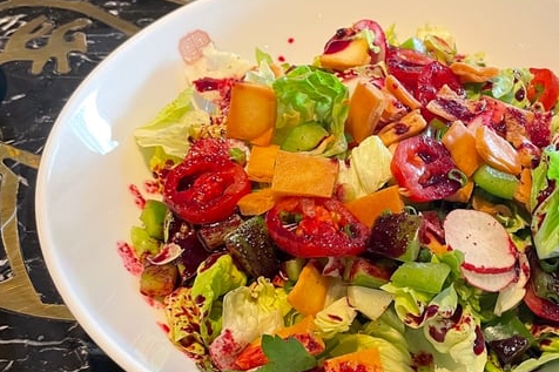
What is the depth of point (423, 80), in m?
0.388
